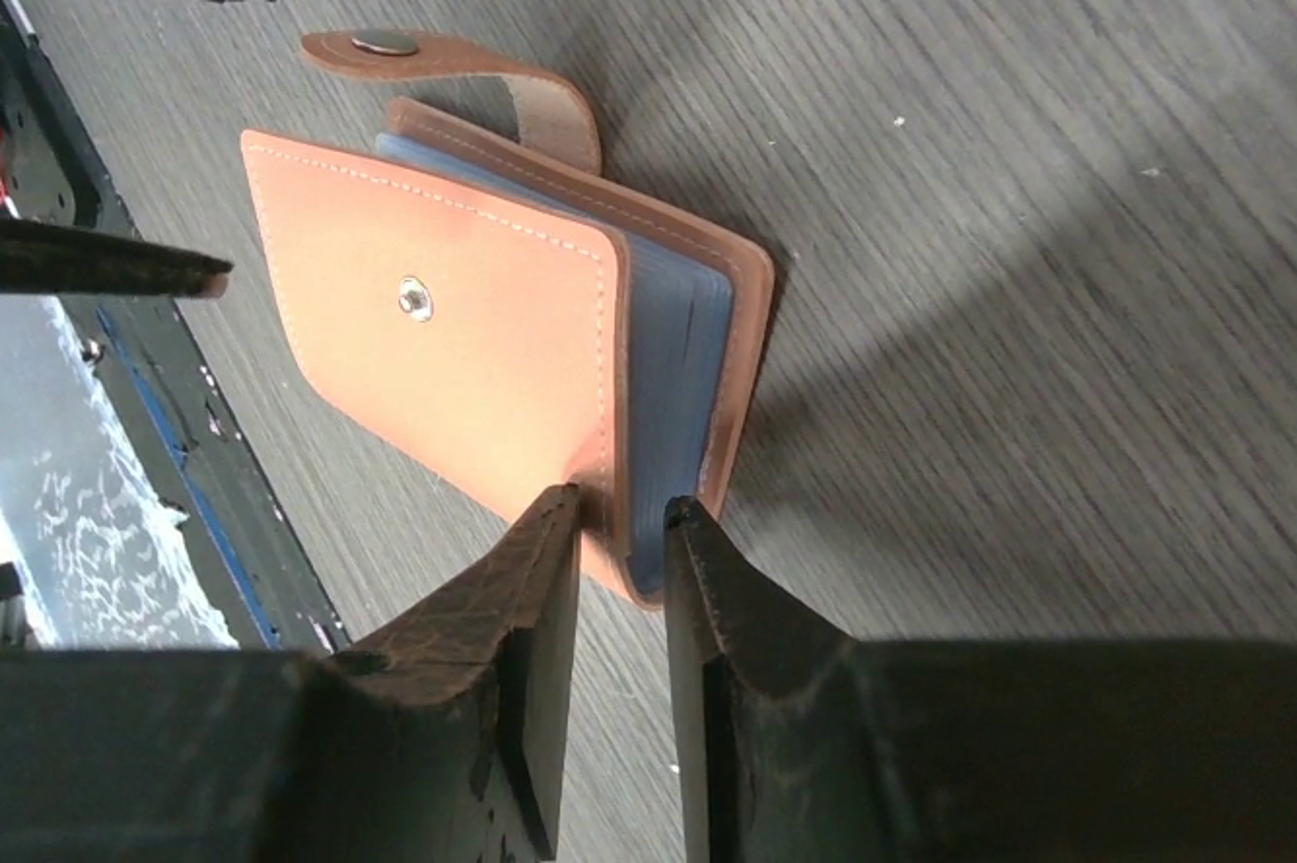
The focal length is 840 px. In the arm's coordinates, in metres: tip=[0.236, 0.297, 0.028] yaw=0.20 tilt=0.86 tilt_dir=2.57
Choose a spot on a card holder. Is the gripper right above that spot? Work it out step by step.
Card holder: pixel (522, 313)
Spot straight below the gripper: (618, 509)
Offset right in the image ≈ -0.009 m
Offset up in the image ≈ 0.036 m
Image right, in the arm's axes = (cos(yaw), sin(yaw)) = (cos(0.20), sin(0.20)) = (0.980, 0.199)
Image up, in the arm's axes = (-sin(yaw), cos(yaw)) = (-0.199, 0.980)
Move = offset right * image right + offset up * image up = -0.009 * (0.980, 0.199) + 0.036 * (-0.199, 0.980) = (-0.016, 0.033) m
New position = tip + move = (0.236, 0.297) + (-0.016, 0.033) = (0.220, 0.330) m
Length of the move = sqrt((-0.016)^2 + 0.033^2) = 0.037 m
Lined up (within 0.02 m)? 0.037 >= 0.02, so no
